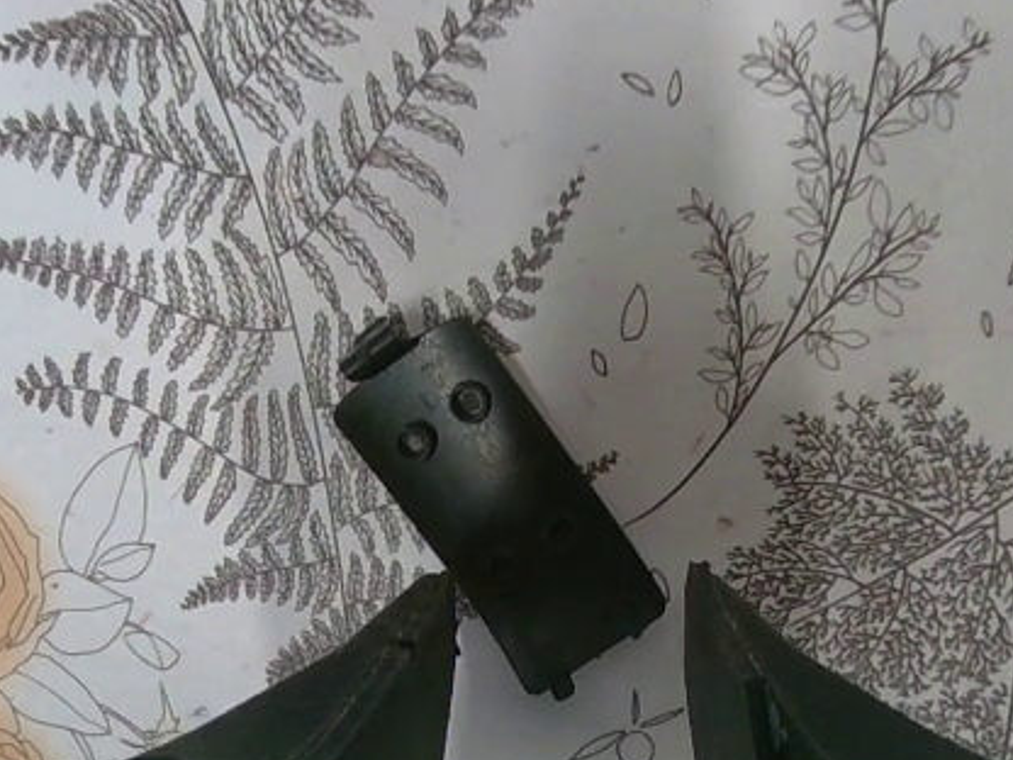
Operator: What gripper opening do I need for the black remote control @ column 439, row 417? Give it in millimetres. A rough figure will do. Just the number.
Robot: 26
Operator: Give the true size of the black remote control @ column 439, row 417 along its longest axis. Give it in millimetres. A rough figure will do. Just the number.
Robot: 63
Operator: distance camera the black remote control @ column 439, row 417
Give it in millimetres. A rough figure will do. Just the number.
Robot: 149
